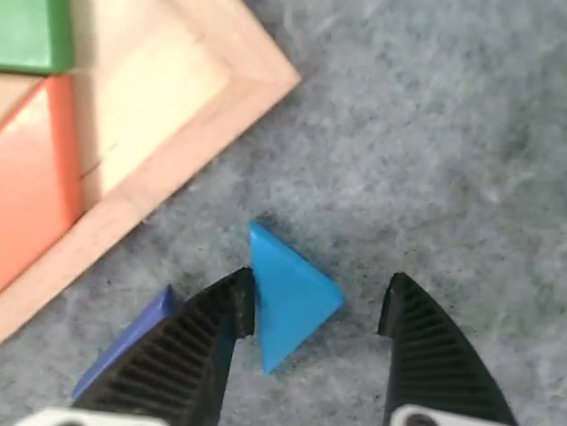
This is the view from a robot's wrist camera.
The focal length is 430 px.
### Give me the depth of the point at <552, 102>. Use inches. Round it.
About 4 inches.

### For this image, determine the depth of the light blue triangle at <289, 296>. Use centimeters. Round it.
That's 12 centimeters.

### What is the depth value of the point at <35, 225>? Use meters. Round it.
About 0.10 meters from the camera.

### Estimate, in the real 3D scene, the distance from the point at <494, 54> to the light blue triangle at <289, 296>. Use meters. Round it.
Roughly 0.08 meters in a straight line.

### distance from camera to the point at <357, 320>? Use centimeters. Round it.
It's about 13 centimeters away.

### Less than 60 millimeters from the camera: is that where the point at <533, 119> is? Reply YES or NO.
NO

